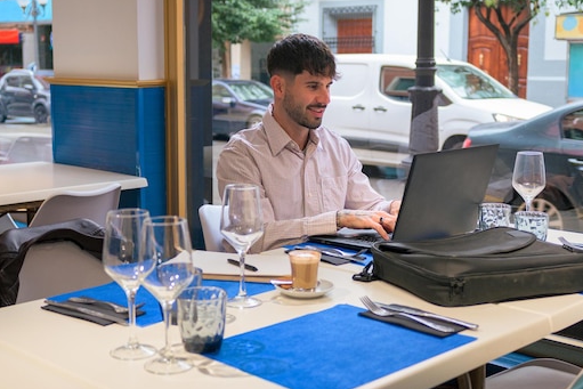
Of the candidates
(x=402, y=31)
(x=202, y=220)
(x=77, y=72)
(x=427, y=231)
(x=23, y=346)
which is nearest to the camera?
(x=23, y=346)

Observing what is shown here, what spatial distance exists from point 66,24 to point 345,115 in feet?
5.67

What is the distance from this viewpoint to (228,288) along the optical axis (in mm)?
2298

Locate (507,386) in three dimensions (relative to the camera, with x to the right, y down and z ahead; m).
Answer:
(0.59, 0.53, 2.50)

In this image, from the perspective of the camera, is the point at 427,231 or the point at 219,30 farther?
the point at 219,30

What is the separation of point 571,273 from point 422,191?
1.42 ft

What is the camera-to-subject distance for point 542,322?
2.08 metres

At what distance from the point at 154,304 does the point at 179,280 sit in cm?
47

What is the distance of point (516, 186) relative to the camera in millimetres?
2991

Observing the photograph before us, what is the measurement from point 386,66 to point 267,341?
8.75ft

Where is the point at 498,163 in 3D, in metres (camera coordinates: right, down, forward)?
(0.95, -0.14, 4.15)

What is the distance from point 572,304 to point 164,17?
318cm

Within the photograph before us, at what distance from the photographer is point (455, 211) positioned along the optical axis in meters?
2.60

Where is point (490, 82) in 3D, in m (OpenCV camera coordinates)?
(0.89, -0.50, 4.04)

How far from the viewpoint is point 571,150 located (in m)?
3.93

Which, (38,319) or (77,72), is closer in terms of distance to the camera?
(38,319)

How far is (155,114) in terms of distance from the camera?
488cm

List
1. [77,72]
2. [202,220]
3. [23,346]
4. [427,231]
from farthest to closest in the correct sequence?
[77,72]
[202,220]
[427,231]
[23,346]

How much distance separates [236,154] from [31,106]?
2.74m

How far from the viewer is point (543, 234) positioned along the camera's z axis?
2.79 m

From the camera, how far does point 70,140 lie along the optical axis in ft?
16.9

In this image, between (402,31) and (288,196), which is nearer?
(288,196)

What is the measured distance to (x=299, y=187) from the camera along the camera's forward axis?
3.33 metres
